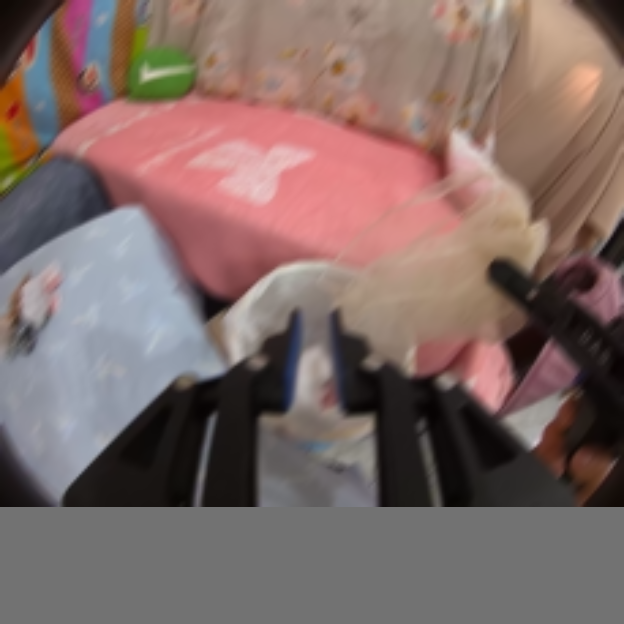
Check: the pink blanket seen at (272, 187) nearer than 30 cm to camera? no
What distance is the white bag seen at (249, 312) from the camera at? Around 28.7 cm.
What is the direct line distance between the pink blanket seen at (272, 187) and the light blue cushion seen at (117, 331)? Around 35.3 cm, point to point.
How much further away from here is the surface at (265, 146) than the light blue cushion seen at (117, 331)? My estimate is 33.4 cm.
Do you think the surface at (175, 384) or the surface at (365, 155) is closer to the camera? That's the surface at (175, 384).
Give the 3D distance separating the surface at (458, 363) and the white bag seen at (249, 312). roughly 41.8 cm
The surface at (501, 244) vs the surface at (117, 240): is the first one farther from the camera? no
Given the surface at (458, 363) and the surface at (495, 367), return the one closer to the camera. The surface at (458, 363).
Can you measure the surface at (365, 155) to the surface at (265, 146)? Straight line: 29.3 cm.
